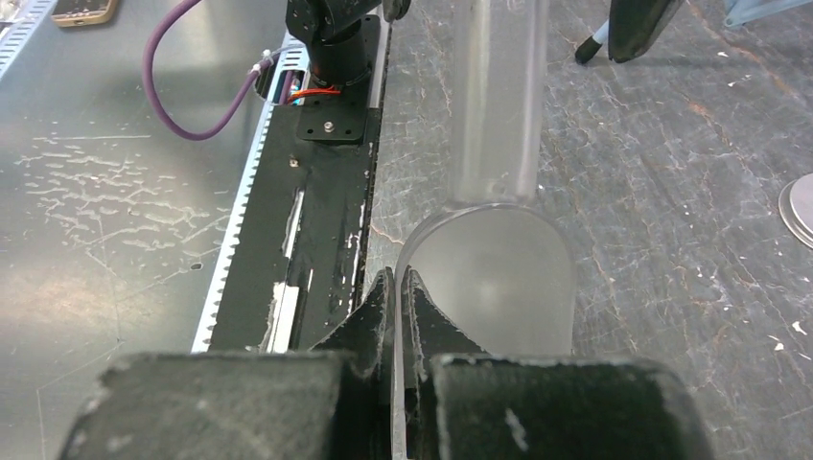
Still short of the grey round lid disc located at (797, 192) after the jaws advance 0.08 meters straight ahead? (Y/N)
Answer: Y
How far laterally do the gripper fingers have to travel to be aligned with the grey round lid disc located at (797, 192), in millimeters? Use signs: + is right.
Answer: 354
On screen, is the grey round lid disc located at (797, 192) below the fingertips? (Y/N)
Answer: N
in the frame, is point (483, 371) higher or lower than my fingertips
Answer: lower
